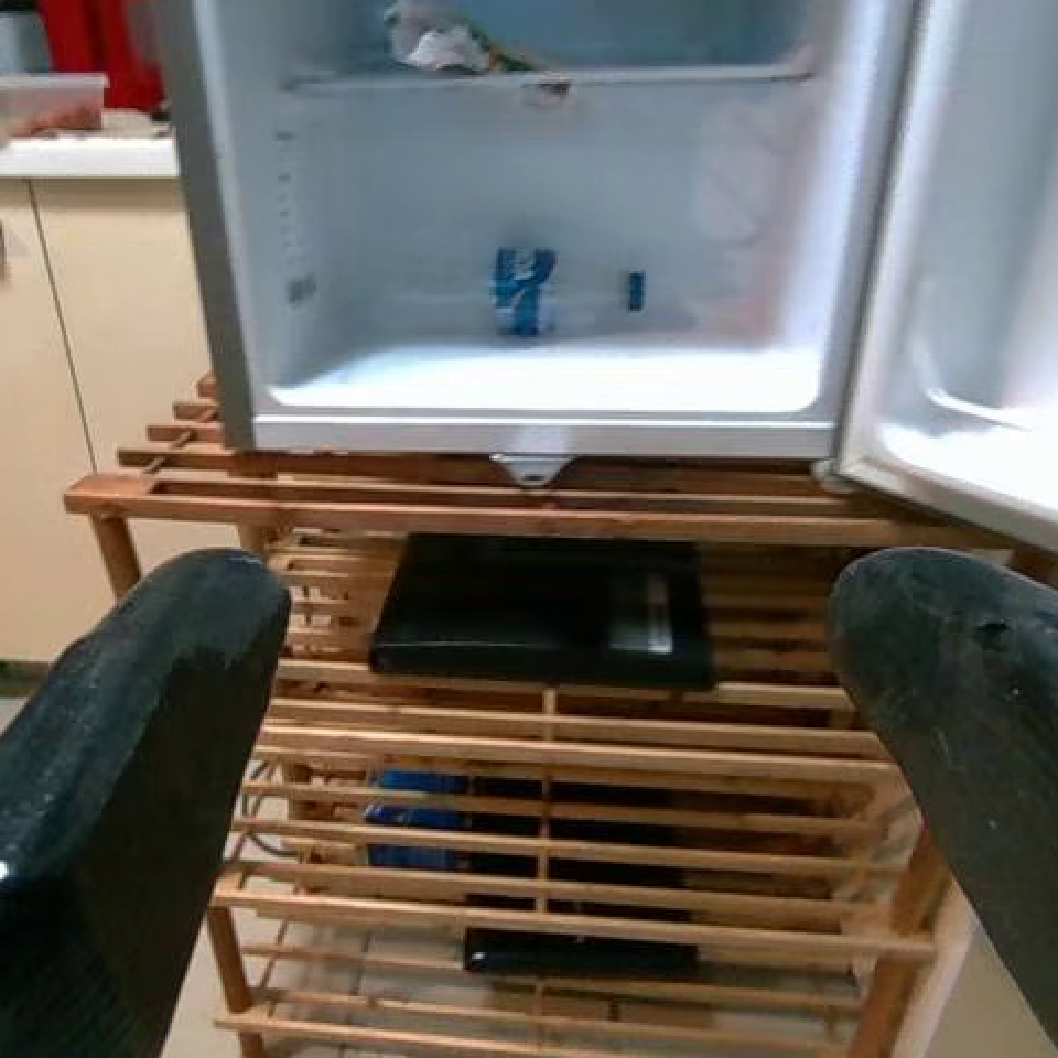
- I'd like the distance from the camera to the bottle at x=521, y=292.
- 0.68 m
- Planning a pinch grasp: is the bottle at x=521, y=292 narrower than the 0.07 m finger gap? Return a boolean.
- True
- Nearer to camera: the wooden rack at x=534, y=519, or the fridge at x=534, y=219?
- The wooden rack
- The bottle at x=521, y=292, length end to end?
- 0.07 m
